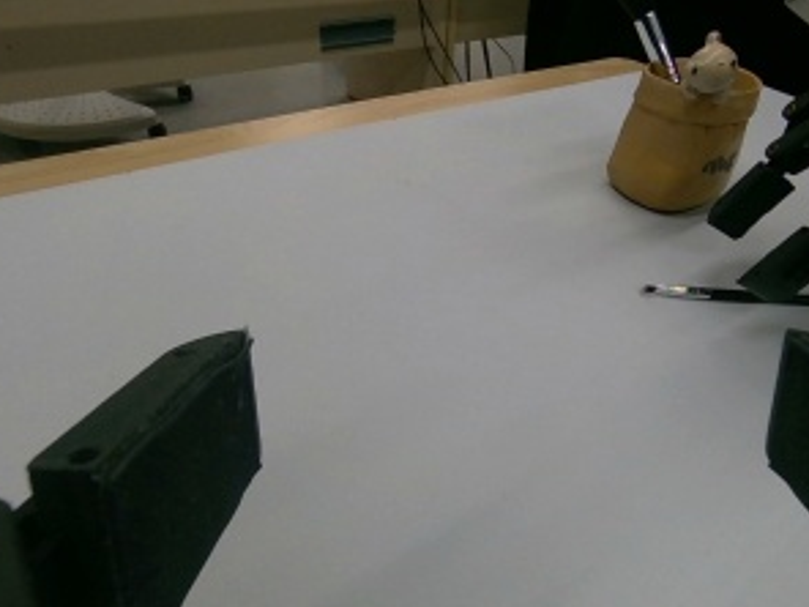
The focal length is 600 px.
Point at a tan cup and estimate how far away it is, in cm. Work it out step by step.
Location: (681, 143)
Edges: (627, 115), (735, 154)
Apparent span = √((735 − 627)² + (154 − 115)²) = 115 px
True span ≈ 7.1 cm
Distance = focal length × true span / apparent span = 600 × 7.1 / 115 = 37.0 cm
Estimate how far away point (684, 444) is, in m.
0.241
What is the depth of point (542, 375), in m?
0.266
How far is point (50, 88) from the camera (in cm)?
121.1
